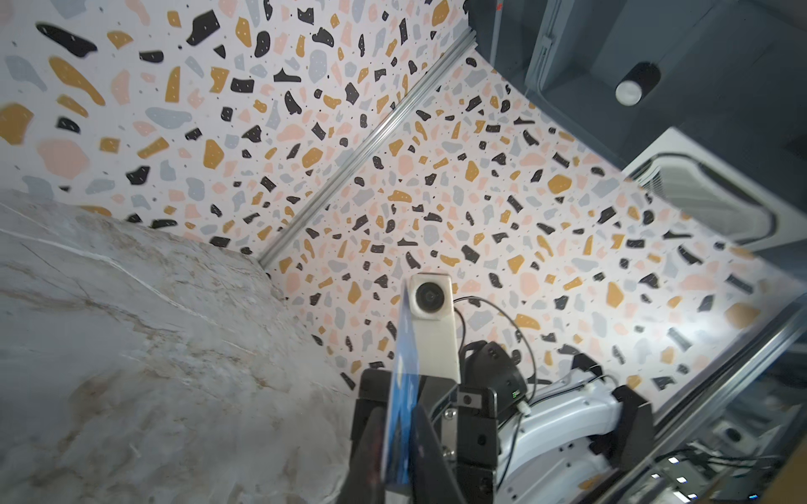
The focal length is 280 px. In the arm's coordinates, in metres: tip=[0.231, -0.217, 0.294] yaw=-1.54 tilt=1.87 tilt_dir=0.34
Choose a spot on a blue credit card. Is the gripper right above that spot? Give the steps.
Blue credit card: at (404, 380)
Going straight down, the gripper lands at: (395, 429)
Gap right in the image ≈ -0.010 m, after correcting for the viewing angle (in raw pixels, the point is right of the landing spot)
Gap up in the image ≈ -0.003 m
Image right, in the arm's axes = (cos(yaw), sin(yaw)) = (cos(-1.54), sin(-1.54)) = (0.031, -1.000)
Image up, in the arm's axes = (-sin(yaw), cos(yaw)) = (1.000, 0.031)
Move = gap right · image right + gap up · image up = -0.010 · (0.031, -1.000) + (-0.003) · (1.000, 0.031) = (-0.003, 0.010) m
Goal = tip + move = (0.231, -0.217) + (-0.003, 0.010) = (0.228, -0.207) m
Distance to move = √((-0.003)² + 0.010²) = 0.010 m
Lined up (within 0.02 m)? 0.010 < 0.02, so yes
